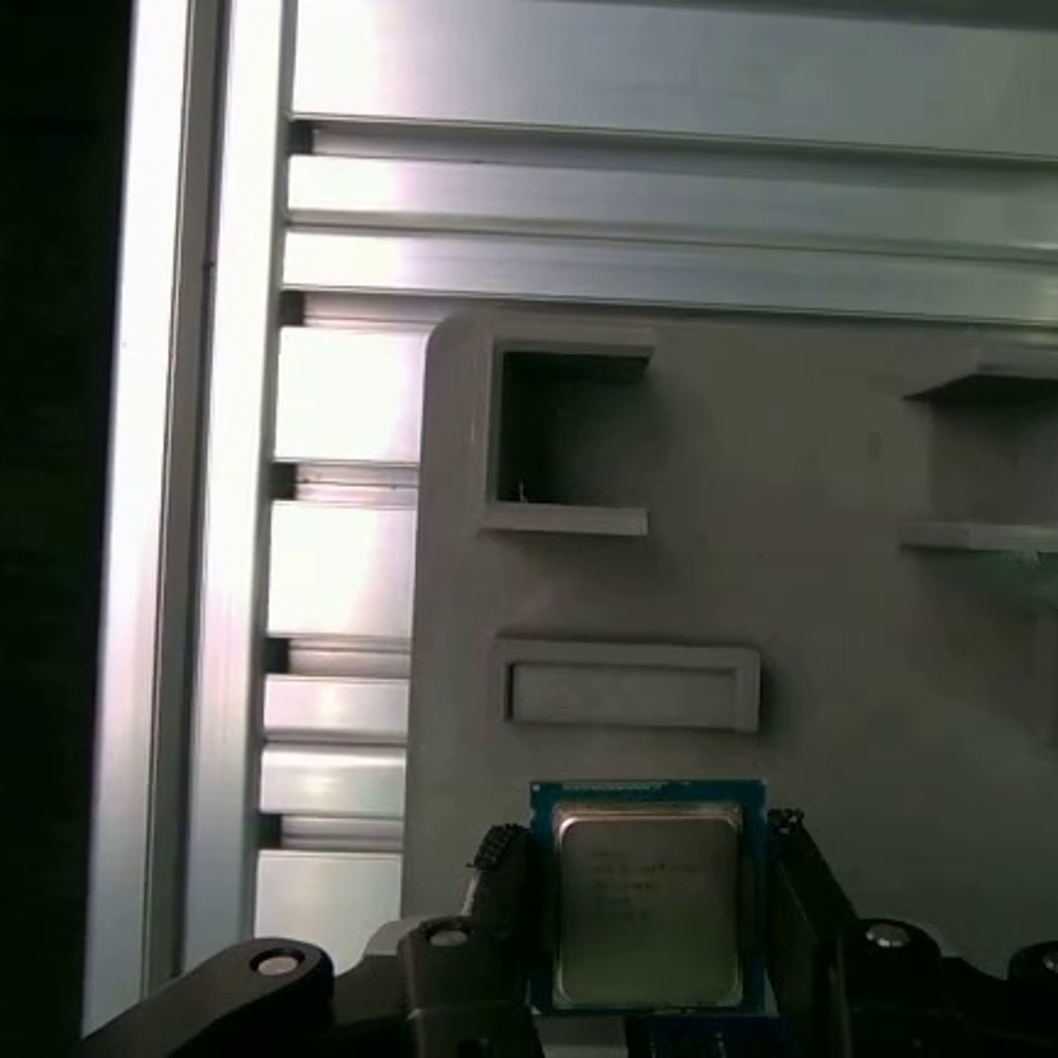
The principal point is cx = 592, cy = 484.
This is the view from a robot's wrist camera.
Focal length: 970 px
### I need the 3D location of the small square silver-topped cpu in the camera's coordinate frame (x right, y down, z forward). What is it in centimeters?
(0.8, 5.8, 14.4)

